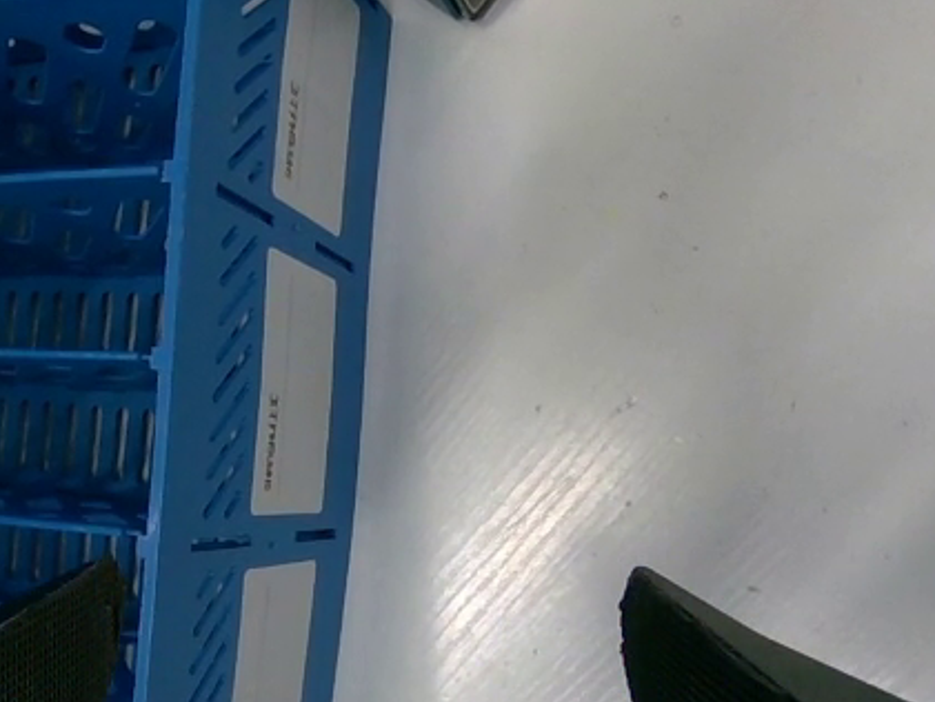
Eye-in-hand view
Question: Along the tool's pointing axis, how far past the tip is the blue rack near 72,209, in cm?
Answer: 16.4

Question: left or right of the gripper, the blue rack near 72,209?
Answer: left

